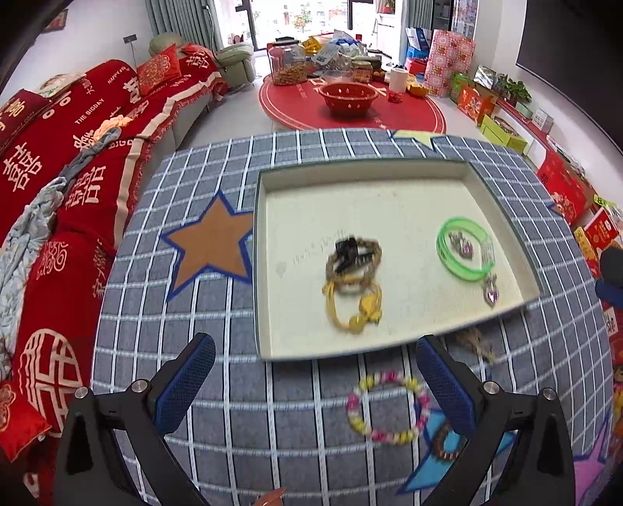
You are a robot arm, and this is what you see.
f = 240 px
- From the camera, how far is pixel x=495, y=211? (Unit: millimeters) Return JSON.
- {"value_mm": 235}
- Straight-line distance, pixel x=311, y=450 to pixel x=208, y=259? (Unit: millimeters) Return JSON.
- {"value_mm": 214}
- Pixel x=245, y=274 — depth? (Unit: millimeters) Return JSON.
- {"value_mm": 235}
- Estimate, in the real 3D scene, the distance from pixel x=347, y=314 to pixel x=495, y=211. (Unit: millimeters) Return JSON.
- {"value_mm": 231}
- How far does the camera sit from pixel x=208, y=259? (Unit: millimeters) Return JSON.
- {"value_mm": 245}
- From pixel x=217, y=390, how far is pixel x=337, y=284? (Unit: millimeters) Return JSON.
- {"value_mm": 145}
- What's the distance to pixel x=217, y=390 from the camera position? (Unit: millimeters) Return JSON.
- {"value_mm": 178}
